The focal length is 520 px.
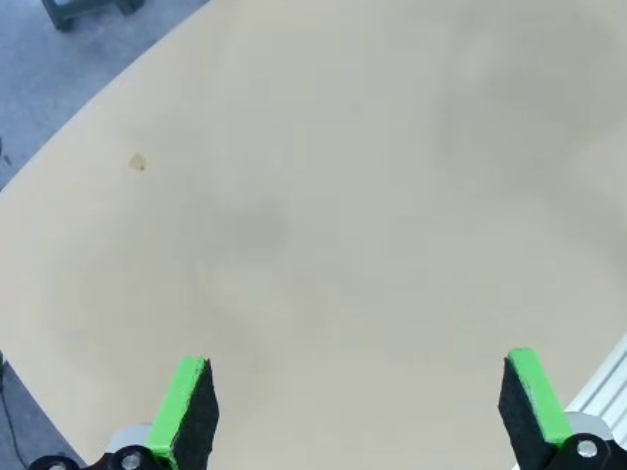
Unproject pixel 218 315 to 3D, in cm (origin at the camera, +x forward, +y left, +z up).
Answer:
(49.1, 9.2, -7.7)

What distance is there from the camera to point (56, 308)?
49.4cm

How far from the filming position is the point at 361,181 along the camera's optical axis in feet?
1.679

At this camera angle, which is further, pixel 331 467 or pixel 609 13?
pixel 609 13

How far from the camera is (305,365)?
481 mm

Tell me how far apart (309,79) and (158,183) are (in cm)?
19.2

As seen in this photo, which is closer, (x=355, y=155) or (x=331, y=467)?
(x=331, y=467)

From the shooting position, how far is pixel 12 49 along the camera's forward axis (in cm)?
151.1

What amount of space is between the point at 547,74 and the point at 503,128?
0.316 feet

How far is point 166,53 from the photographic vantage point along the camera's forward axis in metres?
0.542

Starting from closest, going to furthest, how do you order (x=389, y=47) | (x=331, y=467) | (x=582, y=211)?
(x=331, y=467), (x=582, y=211), (x=389, y=47)

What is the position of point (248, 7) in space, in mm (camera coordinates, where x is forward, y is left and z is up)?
(551, 78, 258)

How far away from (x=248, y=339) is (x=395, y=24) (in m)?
0.373

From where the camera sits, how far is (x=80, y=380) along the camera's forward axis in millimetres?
480

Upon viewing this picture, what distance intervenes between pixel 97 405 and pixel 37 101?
4.433 ft

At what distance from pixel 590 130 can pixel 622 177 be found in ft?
0.213

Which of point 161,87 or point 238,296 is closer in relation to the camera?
point 238,296

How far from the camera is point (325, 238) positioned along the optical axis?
50.2 centimetres

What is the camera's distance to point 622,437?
0.583 metres

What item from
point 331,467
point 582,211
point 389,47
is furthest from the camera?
point 389,47

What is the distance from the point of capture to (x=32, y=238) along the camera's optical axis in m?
0.508

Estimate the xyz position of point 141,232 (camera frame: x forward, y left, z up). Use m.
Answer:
(0.506, 0.174, 0.002)

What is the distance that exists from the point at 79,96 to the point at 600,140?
1.477 meters
